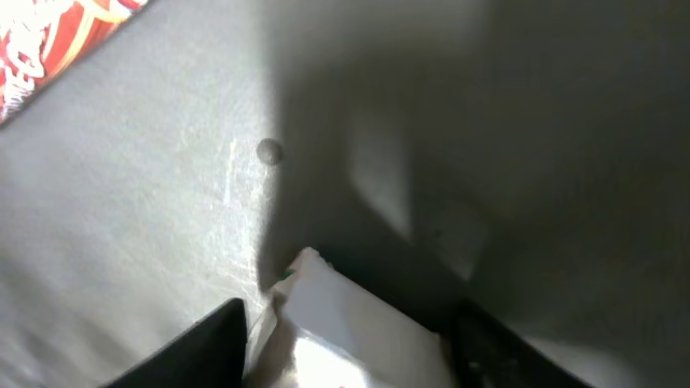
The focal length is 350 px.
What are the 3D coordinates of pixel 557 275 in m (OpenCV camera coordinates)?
(0.050, 0.019, 0.083)

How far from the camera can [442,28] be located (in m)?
0.07

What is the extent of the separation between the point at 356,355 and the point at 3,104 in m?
0.11

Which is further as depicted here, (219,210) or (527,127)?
(219,210)

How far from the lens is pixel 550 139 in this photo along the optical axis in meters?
0.07

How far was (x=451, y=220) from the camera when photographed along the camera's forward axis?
83 millimetres

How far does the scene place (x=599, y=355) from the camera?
0.288ft

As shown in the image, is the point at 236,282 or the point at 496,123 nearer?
the point at 496,123

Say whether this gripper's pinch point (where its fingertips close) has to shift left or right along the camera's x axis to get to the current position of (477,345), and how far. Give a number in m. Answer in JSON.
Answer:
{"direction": "right", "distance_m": 0.029}

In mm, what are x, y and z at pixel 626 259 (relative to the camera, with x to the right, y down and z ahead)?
(63, 15, 79)

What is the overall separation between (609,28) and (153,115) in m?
0.10

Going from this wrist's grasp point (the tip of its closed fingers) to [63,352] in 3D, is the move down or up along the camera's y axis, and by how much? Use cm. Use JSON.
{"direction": "down", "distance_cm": 2.7}

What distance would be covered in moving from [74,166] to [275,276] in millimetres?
64

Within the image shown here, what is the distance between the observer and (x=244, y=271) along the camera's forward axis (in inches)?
3.96

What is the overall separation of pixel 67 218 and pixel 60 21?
0.06 meters

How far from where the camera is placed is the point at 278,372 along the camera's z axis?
2.89 inches

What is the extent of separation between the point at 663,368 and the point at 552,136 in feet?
0.22

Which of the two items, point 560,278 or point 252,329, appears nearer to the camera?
point 560,278

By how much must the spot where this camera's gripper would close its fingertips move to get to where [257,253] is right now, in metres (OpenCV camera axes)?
(-0.024, -0.017, 0.002)

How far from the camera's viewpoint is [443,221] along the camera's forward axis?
8.4 cm

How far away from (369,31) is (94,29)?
6.5 centimetres

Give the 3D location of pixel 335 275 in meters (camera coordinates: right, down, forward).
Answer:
(-0.003, 0.020, 0.088)

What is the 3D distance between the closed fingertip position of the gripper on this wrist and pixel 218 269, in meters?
0.04

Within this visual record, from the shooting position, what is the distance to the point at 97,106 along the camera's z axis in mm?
89

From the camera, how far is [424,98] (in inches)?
2.95
